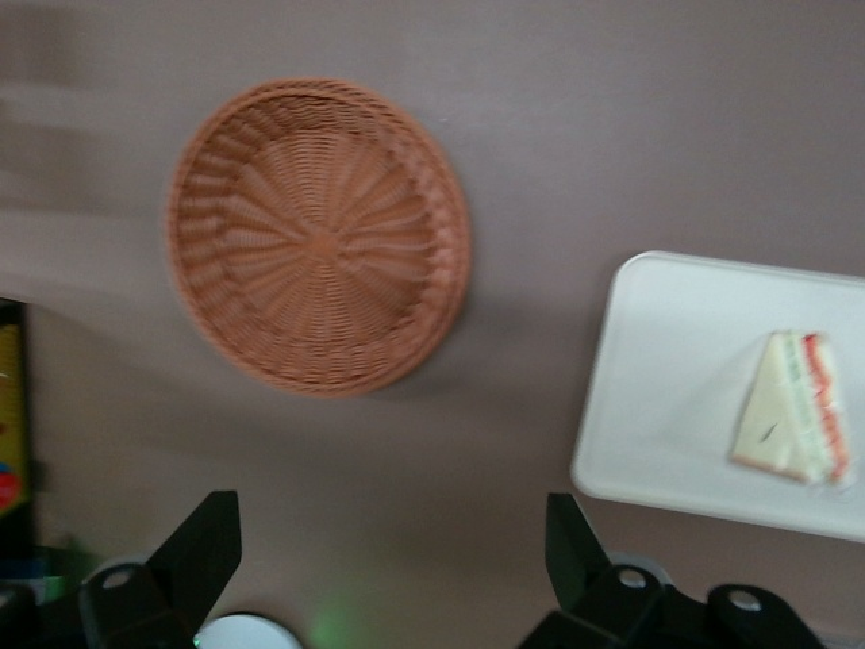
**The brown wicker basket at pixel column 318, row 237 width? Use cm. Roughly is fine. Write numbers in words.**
Twenty-nine centimetres.

